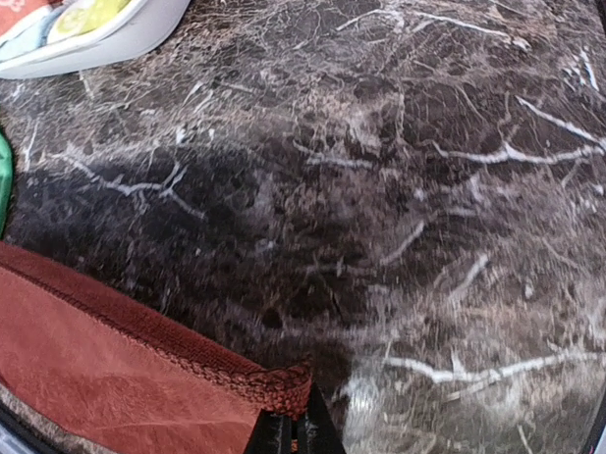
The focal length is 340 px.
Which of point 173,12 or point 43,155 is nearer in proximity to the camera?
point 173,12

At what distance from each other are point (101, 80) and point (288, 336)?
315 millimetres

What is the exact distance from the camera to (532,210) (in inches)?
8.26

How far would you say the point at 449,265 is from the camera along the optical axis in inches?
8.70

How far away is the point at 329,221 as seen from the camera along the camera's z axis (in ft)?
0.783

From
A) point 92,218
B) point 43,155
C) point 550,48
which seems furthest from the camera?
point 43,155

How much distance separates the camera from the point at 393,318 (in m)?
0.227

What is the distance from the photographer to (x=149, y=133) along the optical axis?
0.892 feet

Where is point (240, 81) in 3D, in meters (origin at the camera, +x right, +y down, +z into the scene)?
(-0.051, -0.120, 0.258)

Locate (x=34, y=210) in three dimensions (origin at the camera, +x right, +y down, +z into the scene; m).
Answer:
(-0.308, -0.019, 0.301)

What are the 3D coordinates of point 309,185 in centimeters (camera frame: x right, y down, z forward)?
(0.5, -3.0, 24.2)

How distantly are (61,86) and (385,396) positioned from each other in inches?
18.20

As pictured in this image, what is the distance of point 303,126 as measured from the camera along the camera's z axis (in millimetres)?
246

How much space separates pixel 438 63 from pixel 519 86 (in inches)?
2.73

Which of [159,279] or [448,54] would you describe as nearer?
[448,54]

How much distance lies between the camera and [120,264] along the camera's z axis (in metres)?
0.272

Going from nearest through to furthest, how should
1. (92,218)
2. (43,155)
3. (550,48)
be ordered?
(550,48) → (92,218) → (43,155)

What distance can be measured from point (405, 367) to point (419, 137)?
0.547ft

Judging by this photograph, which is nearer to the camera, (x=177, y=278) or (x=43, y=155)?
(x=177, y=278)

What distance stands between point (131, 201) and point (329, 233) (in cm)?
17.7

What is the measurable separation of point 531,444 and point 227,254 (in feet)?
0.995

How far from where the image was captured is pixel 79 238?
284 millimetres

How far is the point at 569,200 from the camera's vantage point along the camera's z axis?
20.4cm
